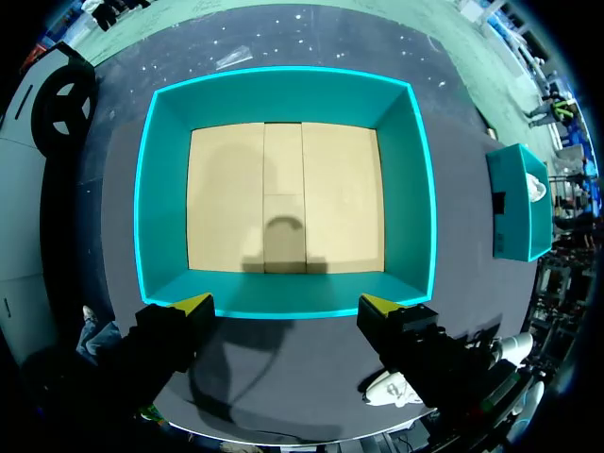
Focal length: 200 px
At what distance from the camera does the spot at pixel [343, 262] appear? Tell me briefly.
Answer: Depth: 33.1 cm.
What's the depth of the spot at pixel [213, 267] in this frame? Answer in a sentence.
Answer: I'd estimate 32.5 cm.
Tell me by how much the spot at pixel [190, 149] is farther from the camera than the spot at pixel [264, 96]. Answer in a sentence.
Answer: Depth difference is 7.2 cm.
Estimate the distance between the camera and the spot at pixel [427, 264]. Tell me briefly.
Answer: Somewhere near 20.5 cm.
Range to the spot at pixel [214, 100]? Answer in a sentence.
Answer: I'd estimate 24.3 cm.
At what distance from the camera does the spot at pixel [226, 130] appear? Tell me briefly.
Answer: 32.1 cm.
